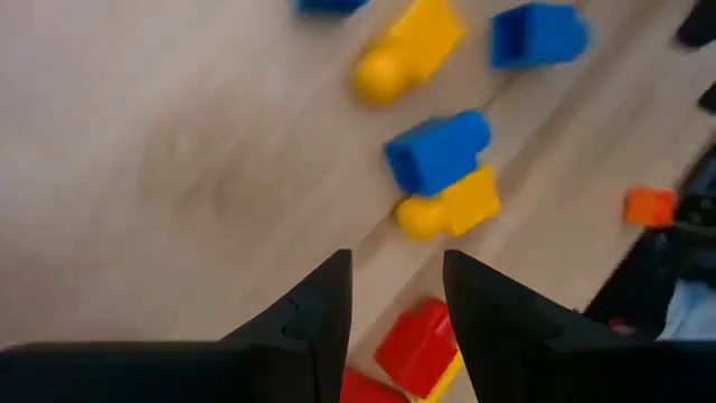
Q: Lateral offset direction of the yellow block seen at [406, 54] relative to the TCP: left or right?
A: right
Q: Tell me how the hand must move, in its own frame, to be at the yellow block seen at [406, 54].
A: 12 millimetres right, 64 millimetres up and 97 millimetres forward
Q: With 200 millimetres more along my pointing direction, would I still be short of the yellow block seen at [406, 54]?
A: no
